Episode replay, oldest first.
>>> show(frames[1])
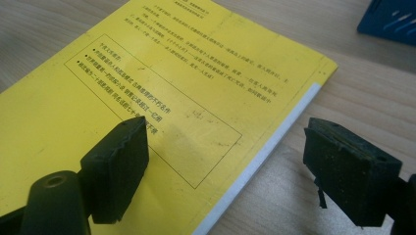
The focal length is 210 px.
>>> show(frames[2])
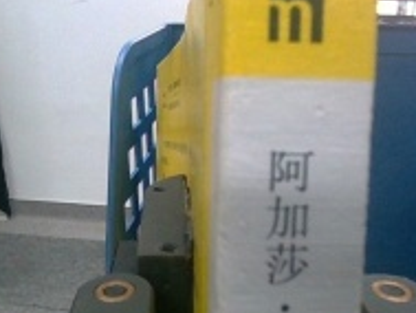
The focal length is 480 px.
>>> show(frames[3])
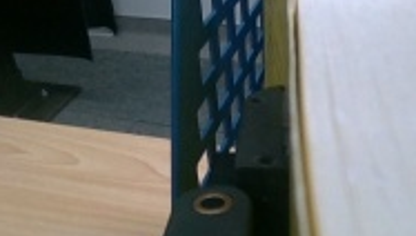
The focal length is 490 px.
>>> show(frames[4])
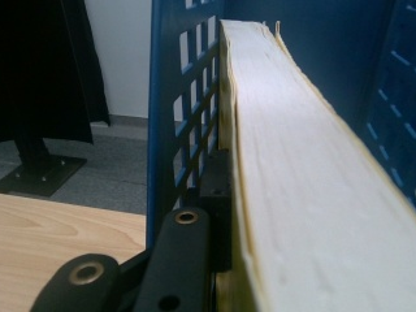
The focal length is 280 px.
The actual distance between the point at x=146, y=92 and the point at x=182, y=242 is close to 176.2 cm.
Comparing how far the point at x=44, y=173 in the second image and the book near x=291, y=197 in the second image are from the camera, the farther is the point at x=44, y=173 in the second image.
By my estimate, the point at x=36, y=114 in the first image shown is 11.1 cm from the camera.
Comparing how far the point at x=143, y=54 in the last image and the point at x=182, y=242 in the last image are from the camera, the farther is the point at x=143, y=54 in the last image.
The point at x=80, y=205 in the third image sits 36.4 cm from the camera.
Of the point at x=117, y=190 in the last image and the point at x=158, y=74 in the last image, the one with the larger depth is the point at x=117, y=190 in the last image.
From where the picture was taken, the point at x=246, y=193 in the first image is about 10.3 cm away.
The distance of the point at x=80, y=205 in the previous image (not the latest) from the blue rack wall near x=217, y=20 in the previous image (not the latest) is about 23.7 cm.
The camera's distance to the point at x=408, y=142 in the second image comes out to 24.1 cm.
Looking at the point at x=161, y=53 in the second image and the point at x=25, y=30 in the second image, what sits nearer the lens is the point at x=161, y=53 in the second image.
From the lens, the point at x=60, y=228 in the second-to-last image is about 35.0 cm away.
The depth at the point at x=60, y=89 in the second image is 173.7 cm.
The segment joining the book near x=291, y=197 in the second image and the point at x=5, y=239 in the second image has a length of 192.4 cm.
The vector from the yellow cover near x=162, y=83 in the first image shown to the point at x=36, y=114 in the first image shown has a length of 6.7 cm.
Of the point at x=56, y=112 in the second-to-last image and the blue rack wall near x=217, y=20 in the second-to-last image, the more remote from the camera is the point at x=56, y=112 in the second-to-last image.
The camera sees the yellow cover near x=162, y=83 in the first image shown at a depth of 12.3 cm.
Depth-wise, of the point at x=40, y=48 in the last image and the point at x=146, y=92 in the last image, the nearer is the point at x=40, y=48 in the last image.
